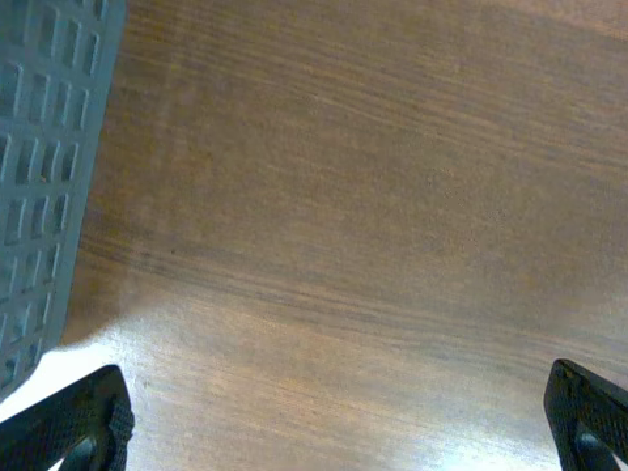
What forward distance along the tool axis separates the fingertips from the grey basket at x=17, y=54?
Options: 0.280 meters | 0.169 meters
0.169 meters

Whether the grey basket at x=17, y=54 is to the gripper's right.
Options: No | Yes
No

